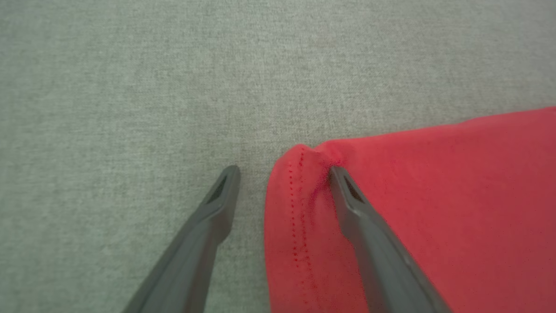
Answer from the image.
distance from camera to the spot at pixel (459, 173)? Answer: 11.1 cm from the camera.
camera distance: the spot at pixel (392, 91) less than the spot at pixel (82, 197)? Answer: No
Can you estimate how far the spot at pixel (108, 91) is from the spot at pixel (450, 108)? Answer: The distance is about 18.1 cm.
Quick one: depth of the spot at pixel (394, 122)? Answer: 11.9 cm.
